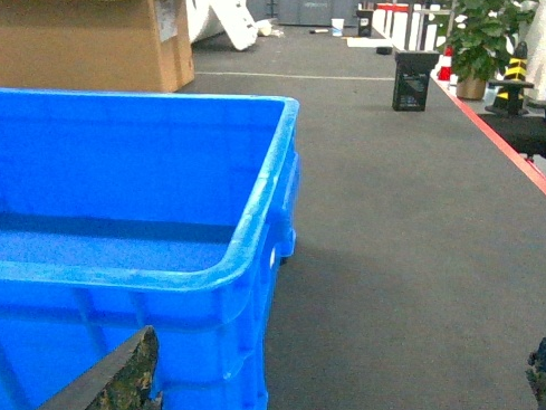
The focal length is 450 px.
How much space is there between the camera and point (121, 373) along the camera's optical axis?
0.080 m

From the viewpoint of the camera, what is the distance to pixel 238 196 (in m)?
0.530

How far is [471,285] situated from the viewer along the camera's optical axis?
461mm

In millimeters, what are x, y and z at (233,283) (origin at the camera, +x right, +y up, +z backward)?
(-19, -38, -214)

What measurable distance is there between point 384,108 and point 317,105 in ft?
0.535

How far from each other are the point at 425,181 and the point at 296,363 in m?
0.458

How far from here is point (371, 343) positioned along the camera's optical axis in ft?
1.269

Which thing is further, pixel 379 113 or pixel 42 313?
pixel 379 113

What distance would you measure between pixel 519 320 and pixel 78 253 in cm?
47.0

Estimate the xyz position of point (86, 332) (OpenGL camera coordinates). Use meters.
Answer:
(-0.092, -0.064, -0.224)

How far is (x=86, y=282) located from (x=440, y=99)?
113.7 cm

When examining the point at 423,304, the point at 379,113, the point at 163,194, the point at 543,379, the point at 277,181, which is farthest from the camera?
the point at 379,113

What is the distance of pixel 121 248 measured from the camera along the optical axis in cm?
51.9

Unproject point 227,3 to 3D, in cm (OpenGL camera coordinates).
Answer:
(-17.6, 78.5, -183.4)

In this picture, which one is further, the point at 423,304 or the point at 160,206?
the point at 160,206

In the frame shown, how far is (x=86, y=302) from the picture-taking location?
0.700 feet

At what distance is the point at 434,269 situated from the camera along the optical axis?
49.0 cm

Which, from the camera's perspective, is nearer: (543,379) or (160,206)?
(543,379)

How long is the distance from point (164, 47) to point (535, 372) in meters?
1.197

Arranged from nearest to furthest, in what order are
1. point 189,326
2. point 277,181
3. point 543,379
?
point 543,379 < point 189,326 < point 277,181

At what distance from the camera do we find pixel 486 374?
35.0 cm

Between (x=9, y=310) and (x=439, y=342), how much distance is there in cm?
32.9

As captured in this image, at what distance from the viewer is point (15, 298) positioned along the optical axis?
22.0cm
